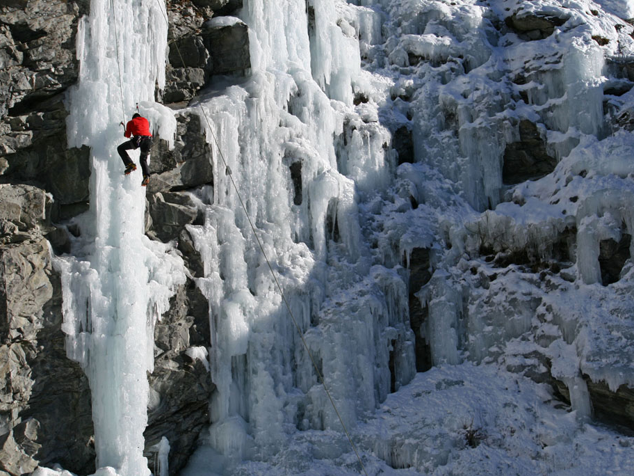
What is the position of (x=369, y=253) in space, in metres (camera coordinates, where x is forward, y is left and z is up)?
(14.32, -0.98, -0.29)

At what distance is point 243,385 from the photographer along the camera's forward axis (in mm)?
12558

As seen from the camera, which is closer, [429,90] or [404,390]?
[404,390]

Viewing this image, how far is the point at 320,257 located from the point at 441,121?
431 cm

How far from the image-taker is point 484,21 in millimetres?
17162

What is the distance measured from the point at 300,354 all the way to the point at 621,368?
513 centimetres

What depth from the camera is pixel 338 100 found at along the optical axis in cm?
1538

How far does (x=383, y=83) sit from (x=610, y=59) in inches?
179

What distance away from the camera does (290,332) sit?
13017 mm

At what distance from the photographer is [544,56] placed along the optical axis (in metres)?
16.0

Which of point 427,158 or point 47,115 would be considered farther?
point 427,158

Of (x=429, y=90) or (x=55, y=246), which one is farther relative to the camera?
(x=429, y=90)

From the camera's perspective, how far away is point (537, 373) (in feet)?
43.0

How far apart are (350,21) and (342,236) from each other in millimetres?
5412

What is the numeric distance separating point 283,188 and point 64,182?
3735 millimetres

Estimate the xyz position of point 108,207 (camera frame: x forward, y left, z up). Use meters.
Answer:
(11.65, 3.16, 0.46)

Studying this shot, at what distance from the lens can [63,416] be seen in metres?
11.2

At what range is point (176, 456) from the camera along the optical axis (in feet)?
39.6

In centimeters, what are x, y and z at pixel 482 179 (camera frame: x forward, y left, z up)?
(1530, -330, 115)

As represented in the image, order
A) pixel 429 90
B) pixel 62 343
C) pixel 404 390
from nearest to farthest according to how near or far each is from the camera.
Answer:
pixel 62 343, pixel 404 390, pixel 429 90

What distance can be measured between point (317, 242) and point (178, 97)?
3.54 metres

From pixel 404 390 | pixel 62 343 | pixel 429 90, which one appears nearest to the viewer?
pixel 62 343

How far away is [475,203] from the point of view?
1515 centimetres
